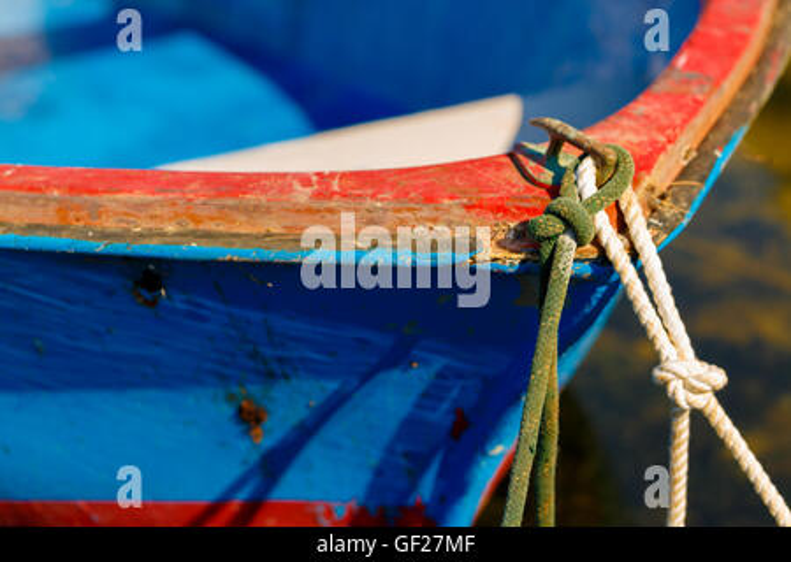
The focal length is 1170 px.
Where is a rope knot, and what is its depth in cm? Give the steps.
Position in the image: (689, 381)
Opposite edges: (653, 374), (726, 383)
Apparent span = sqrt((726 - 653)**2 + (383 - 374)**2) = 74 px
Actual span ~ 4.4 cm
Depth = focal length * actual span / apparent span = 1170 * 4.4 / 74 = 69.6 cm
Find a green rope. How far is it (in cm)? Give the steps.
Position in the image: (542, 383)
Opposite edges: (521, 524), (612, 144)
Apparent span = sqrt((612 - 521)**2 + (524 - 144)**2) = 391 px
Actual span ~ 23.3 cm
Depth = focal length * actual span / apparent span = 1170 * 23.3 / 391 = 69.7 cm
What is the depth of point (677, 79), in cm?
82.1
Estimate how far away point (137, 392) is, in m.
0.822
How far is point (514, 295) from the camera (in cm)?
74.0
